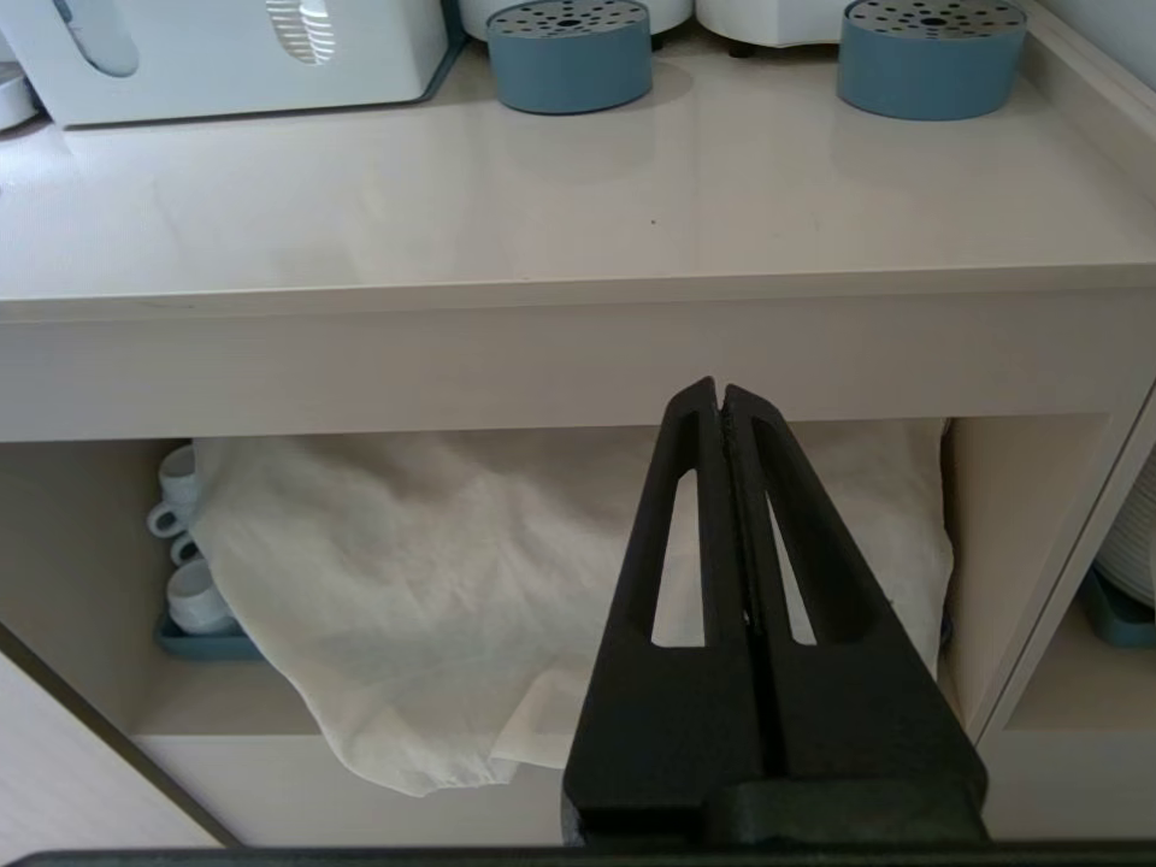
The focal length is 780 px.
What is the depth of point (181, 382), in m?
0.439
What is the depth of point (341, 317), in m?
0.405
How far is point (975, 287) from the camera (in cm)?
38.5
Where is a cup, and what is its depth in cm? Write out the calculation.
Position in the image: (199, 609)
Endpoints: (178, 569), (211, 633)
Span in pixels = √((211 - 178)² + (633 - 569)²) = 72 px
Real span ≈ 7.2 cm
Distance = focal length · real span / span in pixels = 780 · 7.2 / 72 = 78.0 cm
